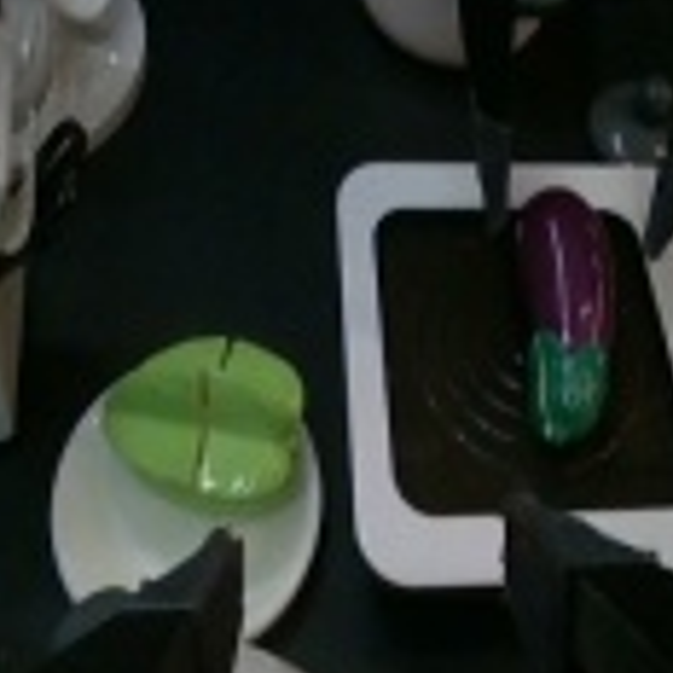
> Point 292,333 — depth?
About 39.0 centimetres
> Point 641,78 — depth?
About 49.2 centimetres
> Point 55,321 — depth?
About 38.2 centimetres
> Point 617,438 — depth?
About 33.6 centimetres
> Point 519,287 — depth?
About 36.7 centimetres
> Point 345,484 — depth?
About 35.0 centimetres
